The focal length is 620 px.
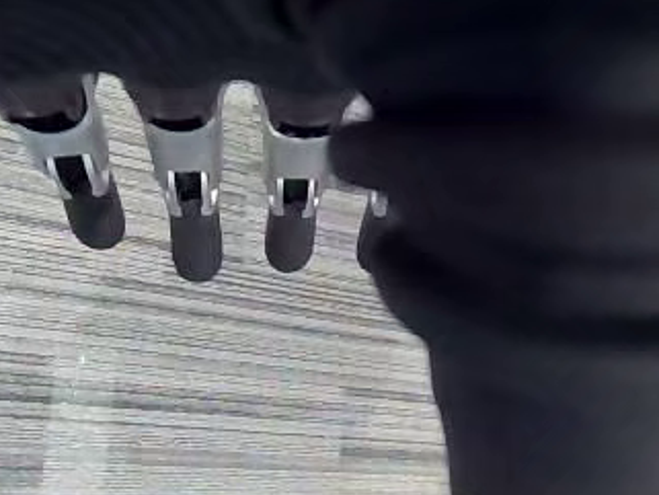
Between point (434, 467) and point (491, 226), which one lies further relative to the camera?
point (434, 467)

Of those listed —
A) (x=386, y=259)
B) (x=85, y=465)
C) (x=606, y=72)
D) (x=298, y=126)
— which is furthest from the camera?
(x=85, y=465)

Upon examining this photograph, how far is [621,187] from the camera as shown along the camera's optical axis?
55 millimetres

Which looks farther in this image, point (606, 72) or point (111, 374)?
point (111, 374)

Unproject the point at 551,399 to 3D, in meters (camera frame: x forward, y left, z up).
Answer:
(0.063, -0.022, -0.016)

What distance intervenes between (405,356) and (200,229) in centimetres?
57.9

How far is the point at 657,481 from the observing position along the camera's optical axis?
6.4 centimetres

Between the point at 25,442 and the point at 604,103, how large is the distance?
0.559 metres

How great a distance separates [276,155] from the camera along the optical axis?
15.8cm

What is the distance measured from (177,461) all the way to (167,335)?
0.398 feet

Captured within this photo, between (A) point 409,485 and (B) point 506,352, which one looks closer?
(B) point 506,352

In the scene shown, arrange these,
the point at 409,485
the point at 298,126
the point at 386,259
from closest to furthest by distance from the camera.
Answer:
1. the point at 386,259
2. the point at 298,126
3. the point at 409,485

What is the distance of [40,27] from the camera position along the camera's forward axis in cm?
8.4

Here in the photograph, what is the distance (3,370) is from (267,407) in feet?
0.837

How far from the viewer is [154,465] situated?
1.801 ft

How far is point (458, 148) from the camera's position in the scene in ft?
0.198

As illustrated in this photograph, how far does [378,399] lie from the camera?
0.690 metres

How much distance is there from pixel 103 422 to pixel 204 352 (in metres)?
0.118

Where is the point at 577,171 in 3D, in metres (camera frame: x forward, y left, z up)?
(0.055, -0.020, 0.006)

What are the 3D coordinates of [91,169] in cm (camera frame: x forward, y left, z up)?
(14.8, 5.7, 1.8)

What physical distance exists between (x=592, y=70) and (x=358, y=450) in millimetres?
654

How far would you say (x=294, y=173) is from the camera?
16.3 cm

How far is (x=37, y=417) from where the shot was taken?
50.9cm
